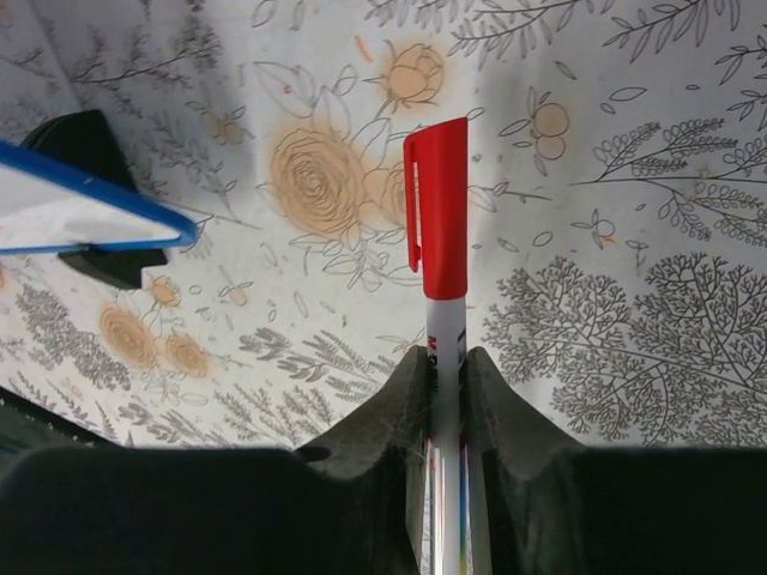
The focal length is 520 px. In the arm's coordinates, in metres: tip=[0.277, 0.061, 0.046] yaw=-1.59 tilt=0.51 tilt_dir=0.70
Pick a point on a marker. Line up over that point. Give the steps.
Marker: at (436, 144)
Where the gripper would land: (492, 289)
Gap right in the picture ≈ 0.001 m
Gap up in the picture ≈ 0.062 m
Picture right, in the arm's axes = (cos(yaw), sin(yaw)) = (cos(-1.59), sin(-1.59)) = (-0.019, -1.000)
Picture up, in the arm's axes = (-sin(yaw), cos(yaw)) = (1.000, -0.019)
Move = gap right · picture right + gap up · picture up = 0.001 · (-0.019, -1.000) + 0.062 · (1.000, -0.019) = (0.062, -0.002) m
New position = tip + move = (0.277, 0.061) + (0.062, -0.002) = (0.339, 0.059) m
Length of the move = √(0.062² + (-0.002)²) = 0.062 m
Lined up to begin with (within 0.02 m)? 0.062 ≥ 0.02, so no
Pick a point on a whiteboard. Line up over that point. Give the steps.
Whiteboard: at (24, 204)
Where the gripper would land: (492, 289)
Gap right in the picture ≈ -0.139 m
Gap up in the picture ≈ 0.036 m
Picture right, in the arm's axes = (cos(yaw), sin(yaw)) = (cos(-1.59), sin(-1.59)) = (-0.019, -1.000)
Picture up, in the arm's axes = (-sin(yaw), cos(yaw)) = (1.000, -0.019)
Move = gap right · picture right + gap up · picture up = -0.139 · (-0.019, -1.000) + 0.036 · (1.000, -0.019) = (0.039, 0.138) m
New position = tip + move = (0.277, 0.061) + (0.039, 0.138) = (0.316, 0.199) m
Length of the move = √(0.039² + 0.138²) = 0.143 m
Lined up to begin with (within 0.02 m)? 0.143 ≥ 0.02, so no
